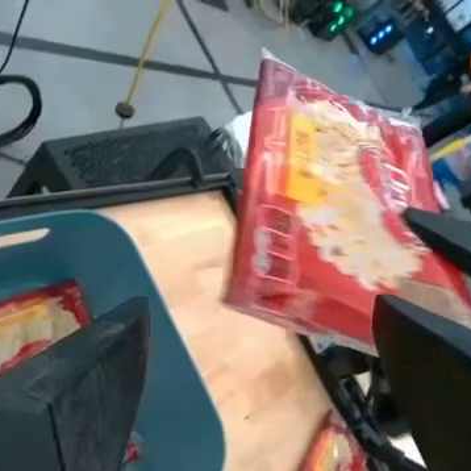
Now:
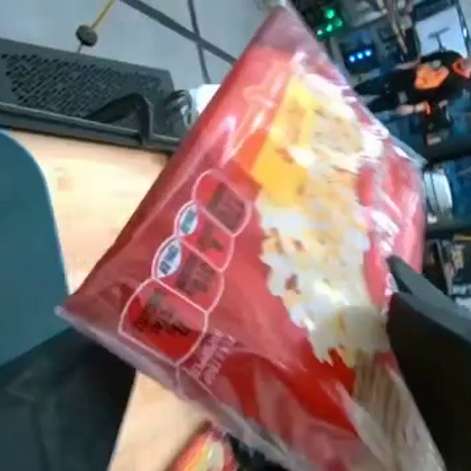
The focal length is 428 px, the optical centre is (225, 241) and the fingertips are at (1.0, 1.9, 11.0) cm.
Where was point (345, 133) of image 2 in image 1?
[342, 134]
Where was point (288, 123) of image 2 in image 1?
[300, 149]
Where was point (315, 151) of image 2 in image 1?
[324, 160]
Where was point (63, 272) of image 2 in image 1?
[166, 309]
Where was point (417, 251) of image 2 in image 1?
[427, 197]
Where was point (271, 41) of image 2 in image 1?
[268, 93]
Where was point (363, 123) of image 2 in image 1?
[358, 116]
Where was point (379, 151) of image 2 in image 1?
[375, 134]
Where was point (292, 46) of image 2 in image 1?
[284, 90]
